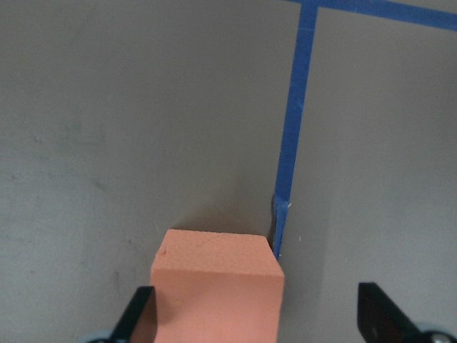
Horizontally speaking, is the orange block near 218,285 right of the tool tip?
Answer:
No
